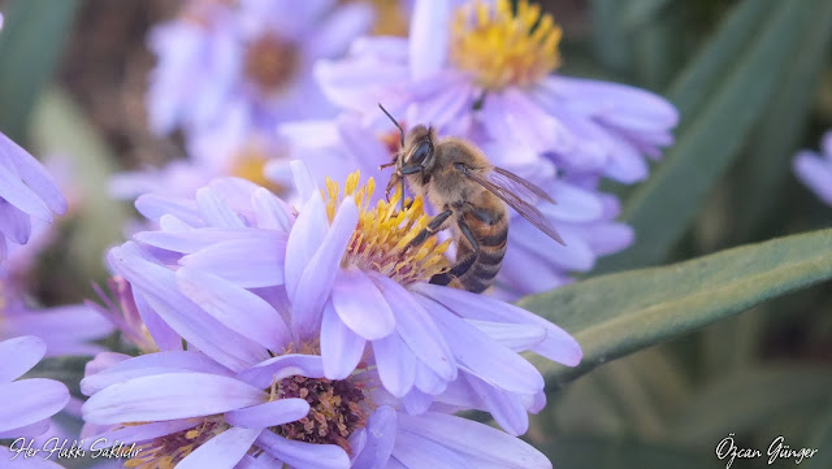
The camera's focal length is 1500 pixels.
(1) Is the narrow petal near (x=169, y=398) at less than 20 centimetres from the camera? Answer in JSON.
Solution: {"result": true}
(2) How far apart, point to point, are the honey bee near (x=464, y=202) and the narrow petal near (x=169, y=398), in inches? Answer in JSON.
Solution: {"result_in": 1.2}
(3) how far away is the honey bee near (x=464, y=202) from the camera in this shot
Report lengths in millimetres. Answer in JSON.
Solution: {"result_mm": 112}
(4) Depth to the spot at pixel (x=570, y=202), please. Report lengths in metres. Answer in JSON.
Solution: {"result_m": 0.118}
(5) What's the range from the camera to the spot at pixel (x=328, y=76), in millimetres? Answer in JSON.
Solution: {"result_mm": 127}
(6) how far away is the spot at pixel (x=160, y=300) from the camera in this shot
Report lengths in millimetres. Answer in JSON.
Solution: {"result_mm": 94}
